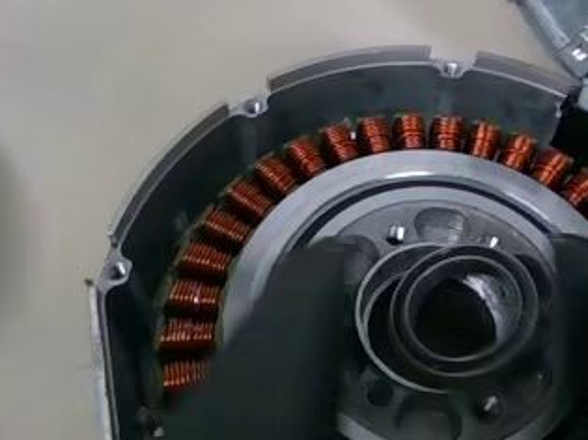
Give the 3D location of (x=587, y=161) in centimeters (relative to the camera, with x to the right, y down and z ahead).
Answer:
(4.8, -0.9, 11.5)

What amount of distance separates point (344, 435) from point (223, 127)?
48 millimetres

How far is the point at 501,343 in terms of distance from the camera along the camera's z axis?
90mm

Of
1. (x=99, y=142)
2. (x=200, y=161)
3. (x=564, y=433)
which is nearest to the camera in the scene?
(x=564, y=433)

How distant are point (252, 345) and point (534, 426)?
0.122ft

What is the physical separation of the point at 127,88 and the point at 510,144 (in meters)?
0.077

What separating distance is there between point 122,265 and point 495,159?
0.058 metres

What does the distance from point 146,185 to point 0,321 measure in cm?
4.0

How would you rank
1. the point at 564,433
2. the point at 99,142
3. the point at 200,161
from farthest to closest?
the point at 99,142
the point at 200,161
the point at 564,433

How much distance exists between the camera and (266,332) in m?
0.075

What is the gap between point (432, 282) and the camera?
0.094 metres

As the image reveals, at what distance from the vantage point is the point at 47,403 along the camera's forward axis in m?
0.118

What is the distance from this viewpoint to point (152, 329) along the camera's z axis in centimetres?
10.1

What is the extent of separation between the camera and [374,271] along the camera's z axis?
95mm

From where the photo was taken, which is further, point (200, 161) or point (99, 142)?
point (99, 142)

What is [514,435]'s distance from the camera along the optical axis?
0.087m

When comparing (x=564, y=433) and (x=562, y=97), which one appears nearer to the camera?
(x=564, y=433)

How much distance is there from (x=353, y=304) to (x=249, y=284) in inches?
0.63

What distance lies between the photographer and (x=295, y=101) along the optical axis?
116mm

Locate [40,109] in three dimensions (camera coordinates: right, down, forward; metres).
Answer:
(-0.049, -0.022, 0.147)

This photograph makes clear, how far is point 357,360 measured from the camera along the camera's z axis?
0.092 meters

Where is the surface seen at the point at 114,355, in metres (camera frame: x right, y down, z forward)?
(-0.021, 0.016, 0.093)

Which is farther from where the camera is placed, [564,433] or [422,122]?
[422,122]
